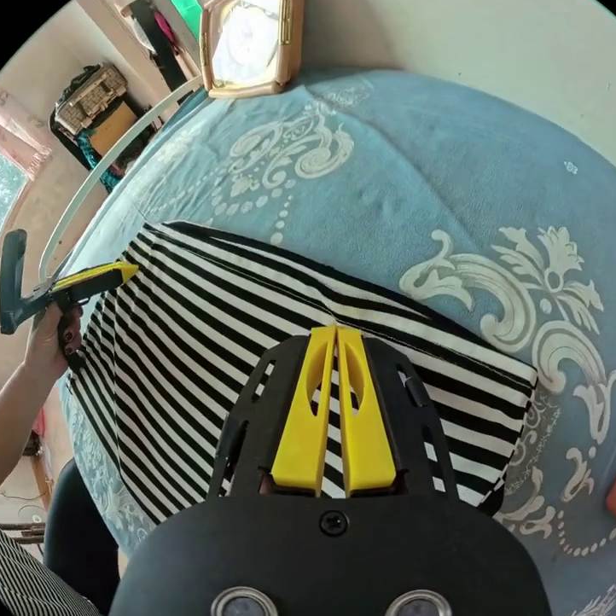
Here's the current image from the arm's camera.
Distance of pixel (371, 280) relative to pixel (310, 233) (m)? Format: JSON
Answer:
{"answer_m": 0.098}
Give the depth of pixel (462, 322) relative to the camera. Use m. Format: JSON
Answer:
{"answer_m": 0.189}
Can you tell how far pixel (371, 280) is from the camera (m)? Format: JSON
Answer:
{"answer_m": 0.234}
What's the range from the camera to pixel (367, 299) (m)? Format: JSON
Answer:
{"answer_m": 0.220}
